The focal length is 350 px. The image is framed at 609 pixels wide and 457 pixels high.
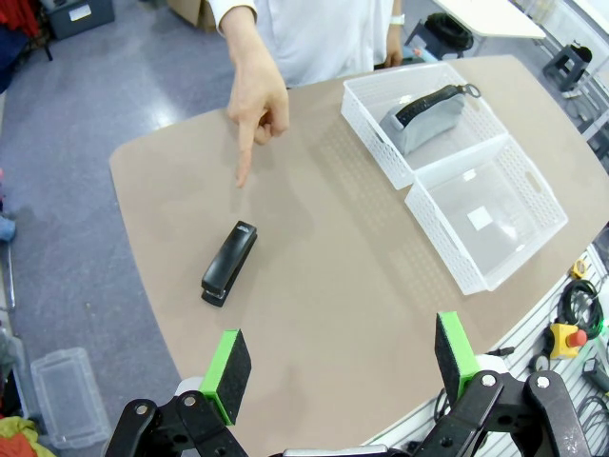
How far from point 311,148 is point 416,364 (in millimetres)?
396

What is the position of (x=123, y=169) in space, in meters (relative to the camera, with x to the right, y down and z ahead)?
(-0.310, -0.108, 0.521)

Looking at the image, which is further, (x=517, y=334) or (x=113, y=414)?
(x=113, y=414)

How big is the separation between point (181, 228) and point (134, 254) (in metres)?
0.08

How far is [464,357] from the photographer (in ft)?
0.33

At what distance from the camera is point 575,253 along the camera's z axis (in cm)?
60.7

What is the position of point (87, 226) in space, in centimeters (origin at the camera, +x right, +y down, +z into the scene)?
(-102.6, -3.7, 139.1)

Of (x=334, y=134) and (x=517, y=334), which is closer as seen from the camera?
(x=334, y=134)

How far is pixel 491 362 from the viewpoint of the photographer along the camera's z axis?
10.0 cm

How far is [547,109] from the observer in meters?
0.81

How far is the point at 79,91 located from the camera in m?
1.70

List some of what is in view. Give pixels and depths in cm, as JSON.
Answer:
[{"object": "black stapler", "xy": [229, 264], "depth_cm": 43.6}]

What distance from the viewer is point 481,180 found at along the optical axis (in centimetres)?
62.9

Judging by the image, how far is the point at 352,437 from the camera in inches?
16.36

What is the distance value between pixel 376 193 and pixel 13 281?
5.476ft

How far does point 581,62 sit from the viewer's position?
2091 millimetres

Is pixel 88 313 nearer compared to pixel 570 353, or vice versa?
pixel 570 353

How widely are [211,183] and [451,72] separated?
1.828 ft
